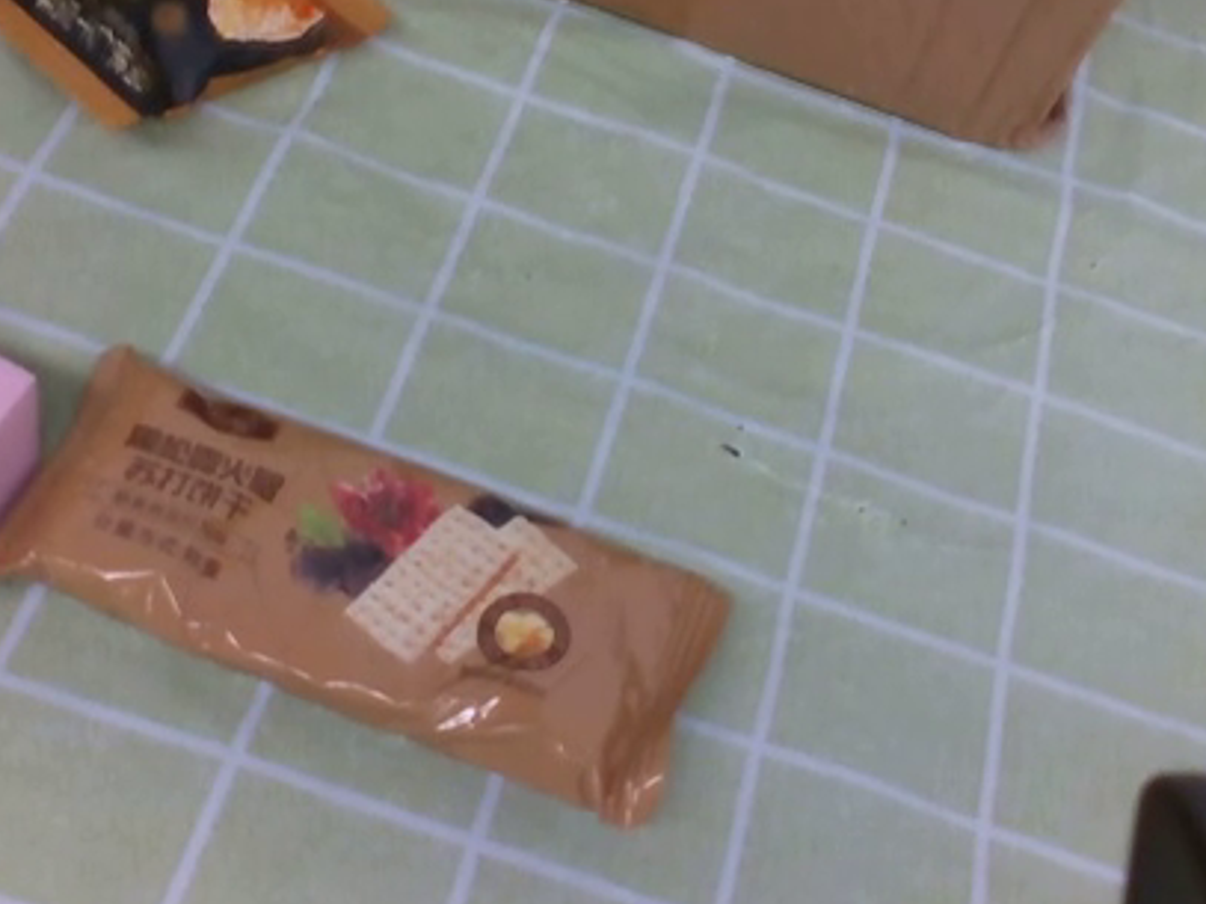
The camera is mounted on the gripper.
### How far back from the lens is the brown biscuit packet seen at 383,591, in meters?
~0.348 m.

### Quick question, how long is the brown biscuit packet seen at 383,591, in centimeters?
~13.1 cm.

